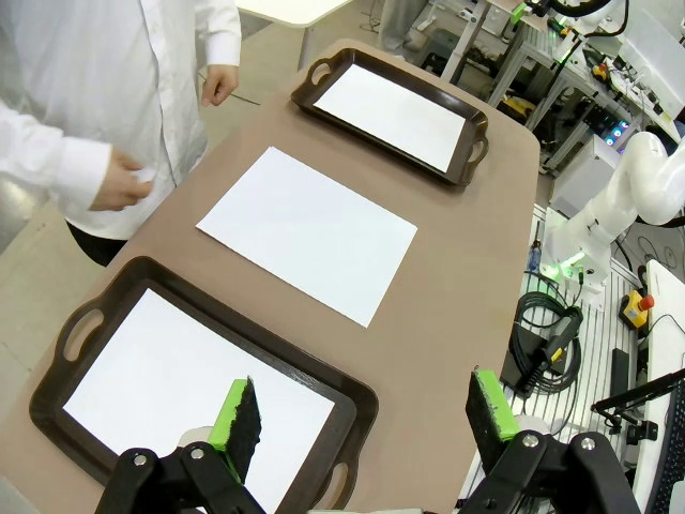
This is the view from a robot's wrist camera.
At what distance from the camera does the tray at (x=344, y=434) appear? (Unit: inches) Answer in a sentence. The camera sees the tray at (x=344, y=434) at a depth of 18.3 in.
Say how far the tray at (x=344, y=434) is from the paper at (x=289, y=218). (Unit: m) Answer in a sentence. Measured point to point, the tray at (x=344, y=434) and the paper at (x=289, y=218) are 0.332 m apart.
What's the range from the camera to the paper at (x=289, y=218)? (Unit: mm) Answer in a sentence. In this image, the depth of the paper at (x=289, y=218) is roughly 605 mm.
